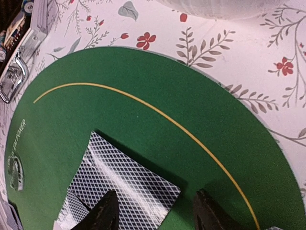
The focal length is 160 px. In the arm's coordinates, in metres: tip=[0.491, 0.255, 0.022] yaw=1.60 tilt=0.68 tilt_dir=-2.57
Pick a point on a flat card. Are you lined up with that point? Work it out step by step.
Flat card: pixel (124, 192)
Going straight down, the gripper lands at: (161, 192)
Gap right in the image ≈ -0.030 m
Gap up in the image ≈ -0.003 m
Image right, in the arm's axes = (cos(yaw), sin(yaw)) = (cos(1.60), sin(1.60)) = (-0.029, 1.000)
Image up, in the arm's axes = (-sin(yaw), cos(yaw)) = (-1.000, -0.029)
Move = gap right * image right + gap up * image up = -0.030 * (-0.029, 1.000) + (-0.003) * (-1.000, -0.029) = (0.004, -0.030) m
Target = tip + move = (0.491, 0.255) + (0.004, -0.030) = (0.495, 0.225) m
Length of the move = sqrt(0.004^2 + (-0.030)^2) = 0.030 m
Lined up (within 0.02 m)? 0.030 >= 0.02, so no
